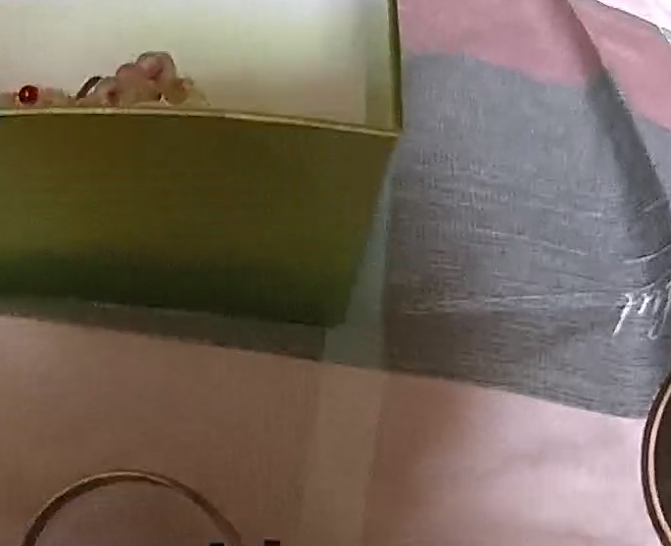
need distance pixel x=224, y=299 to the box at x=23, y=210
5.6cm.
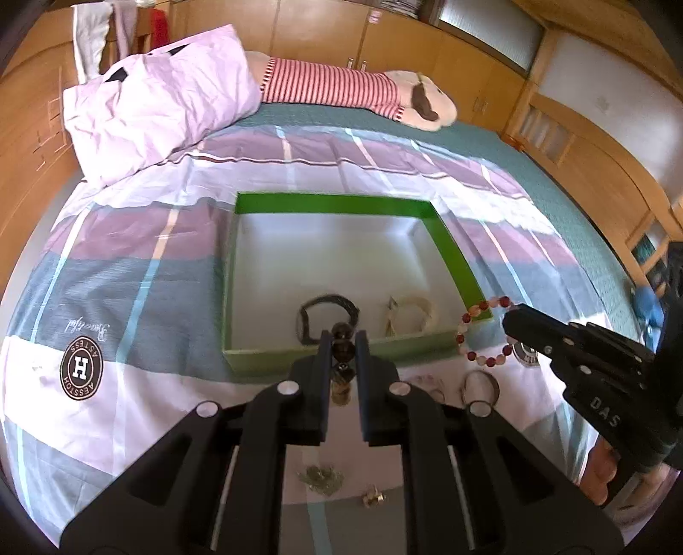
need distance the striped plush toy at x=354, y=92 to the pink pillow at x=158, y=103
68.8cm.
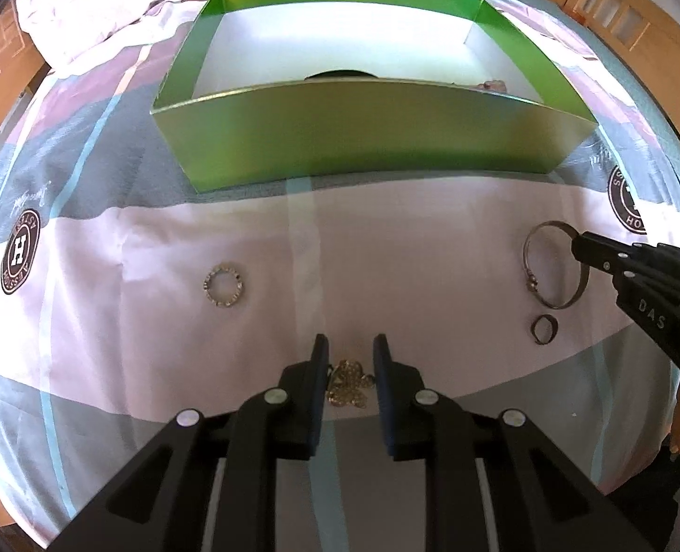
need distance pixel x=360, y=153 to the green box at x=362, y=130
1.9cm.
